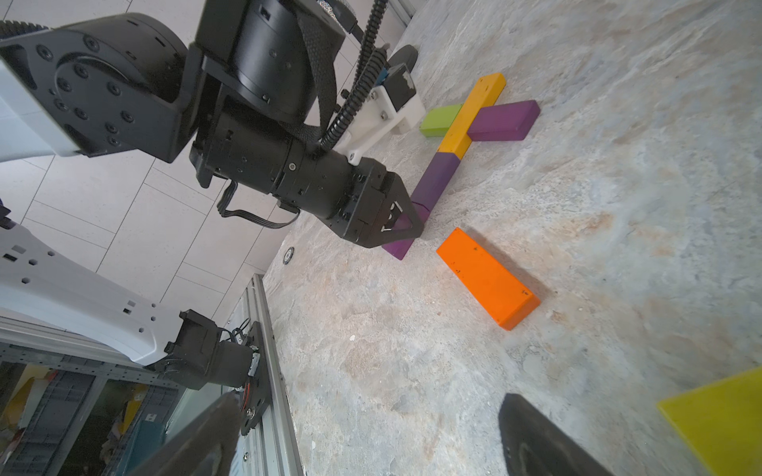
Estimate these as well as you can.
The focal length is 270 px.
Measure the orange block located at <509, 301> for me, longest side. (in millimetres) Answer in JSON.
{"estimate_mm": 88}

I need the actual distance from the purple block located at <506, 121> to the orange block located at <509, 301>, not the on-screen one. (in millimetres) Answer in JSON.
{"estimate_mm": 164}

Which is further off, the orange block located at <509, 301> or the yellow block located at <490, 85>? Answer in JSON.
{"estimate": "yellow block"}

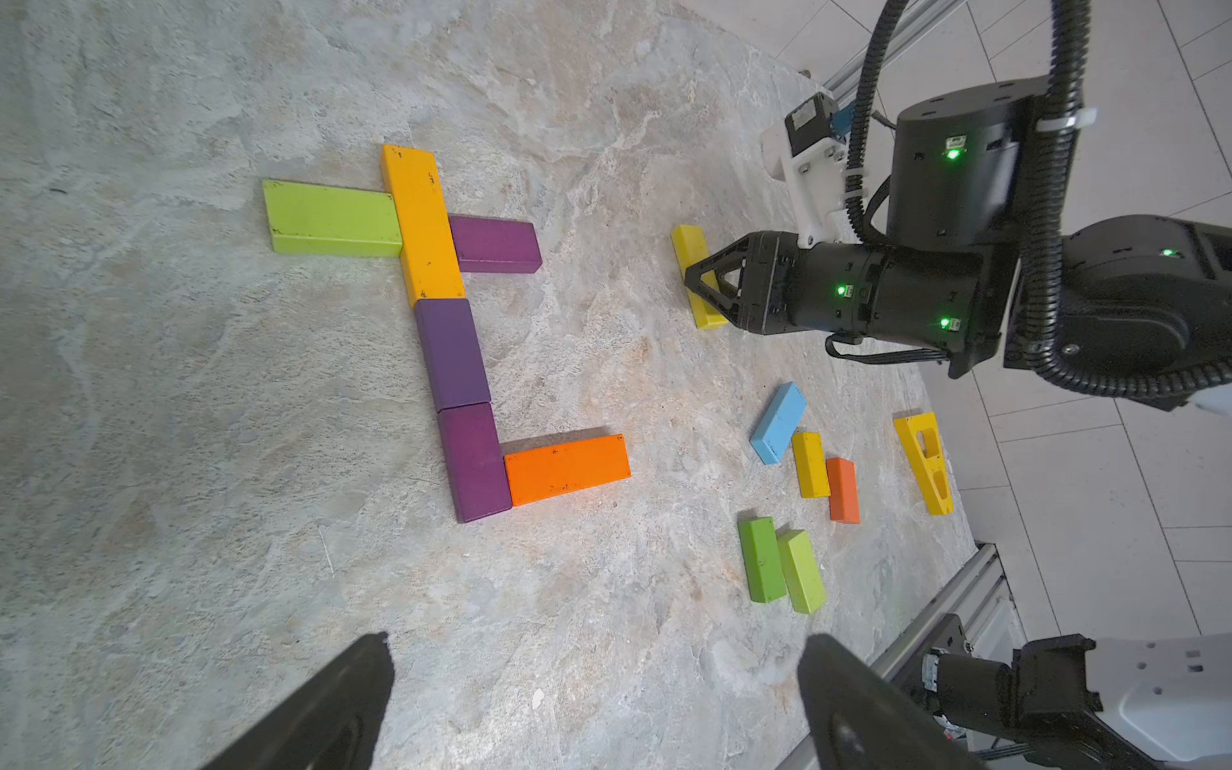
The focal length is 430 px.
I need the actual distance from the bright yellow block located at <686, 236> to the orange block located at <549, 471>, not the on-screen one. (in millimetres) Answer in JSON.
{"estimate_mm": 239}

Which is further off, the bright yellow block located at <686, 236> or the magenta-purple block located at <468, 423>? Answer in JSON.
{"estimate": "bright yellow block"}

